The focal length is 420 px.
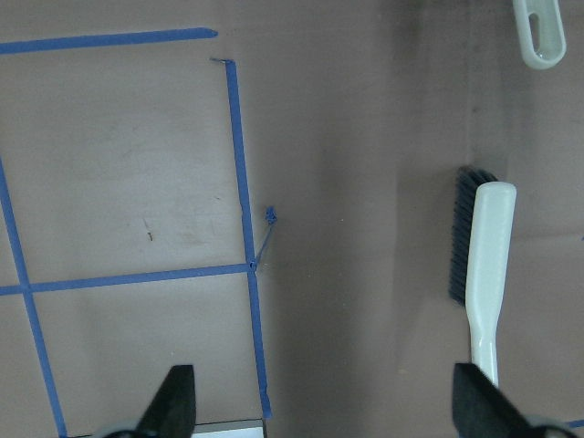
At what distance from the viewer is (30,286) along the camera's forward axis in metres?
0.452

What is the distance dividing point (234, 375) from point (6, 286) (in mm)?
264

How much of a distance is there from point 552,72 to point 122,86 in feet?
1.421

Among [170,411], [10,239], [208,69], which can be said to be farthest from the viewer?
[10,239]

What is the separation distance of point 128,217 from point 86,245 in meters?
0.055

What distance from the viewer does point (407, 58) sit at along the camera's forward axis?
421 mm

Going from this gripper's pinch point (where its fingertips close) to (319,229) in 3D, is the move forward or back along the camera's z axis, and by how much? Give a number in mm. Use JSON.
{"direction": "forward", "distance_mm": 297}

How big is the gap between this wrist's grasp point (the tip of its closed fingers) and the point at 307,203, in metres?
0.299

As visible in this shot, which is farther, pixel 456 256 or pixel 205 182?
pixel 456 256

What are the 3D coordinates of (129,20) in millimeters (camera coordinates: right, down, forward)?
(-156, -189, 399)

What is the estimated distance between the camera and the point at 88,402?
1.603 feet

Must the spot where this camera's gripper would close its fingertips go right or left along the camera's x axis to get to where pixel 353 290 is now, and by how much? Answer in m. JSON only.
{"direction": "right", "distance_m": 0.054}

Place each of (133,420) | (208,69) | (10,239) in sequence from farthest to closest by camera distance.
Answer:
(133,420) > (10,239) > (208,69)

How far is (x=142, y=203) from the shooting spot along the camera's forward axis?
1.442ft

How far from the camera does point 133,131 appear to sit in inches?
16.64

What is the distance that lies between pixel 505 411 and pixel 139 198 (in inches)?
15.68

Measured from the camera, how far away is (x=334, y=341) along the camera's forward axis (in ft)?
1.602

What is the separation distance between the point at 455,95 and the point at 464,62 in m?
0.032

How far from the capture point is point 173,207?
0.442 metres

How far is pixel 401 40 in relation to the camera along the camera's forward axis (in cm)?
41.7

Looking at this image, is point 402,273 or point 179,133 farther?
point 402,273

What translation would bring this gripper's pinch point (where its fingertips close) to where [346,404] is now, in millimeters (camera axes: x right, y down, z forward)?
(50, 164, 348)

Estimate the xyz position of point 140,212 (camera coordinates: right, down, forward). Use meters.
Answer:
(-0.161, -0.009, 0.441)

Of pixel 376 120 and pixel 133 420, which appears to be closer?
pixel 376 120

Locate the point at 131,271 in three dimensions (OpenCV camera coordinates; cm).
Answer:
(-17.5, 5.5, 45.6)

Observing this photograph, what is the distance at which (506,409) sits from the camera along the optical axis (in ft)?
0.373

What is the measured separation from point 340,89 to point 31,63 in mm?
299
